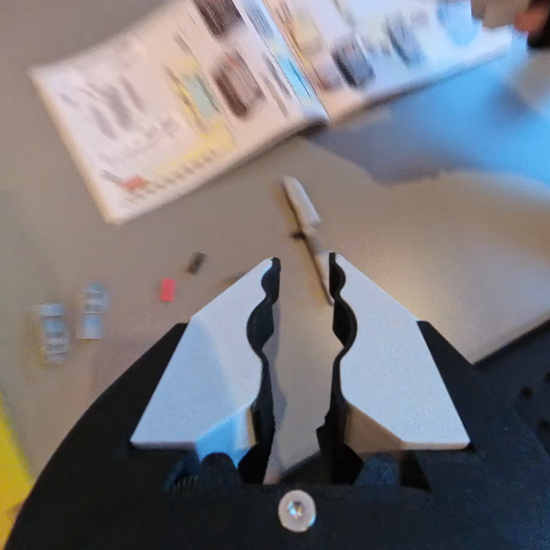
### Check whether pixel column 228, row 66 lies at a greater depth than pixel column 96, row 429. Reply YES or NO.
YES

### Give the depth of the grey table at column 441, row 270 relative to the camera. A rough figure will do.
0.23 m

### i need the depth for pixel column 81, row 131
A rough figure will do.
0.25 m

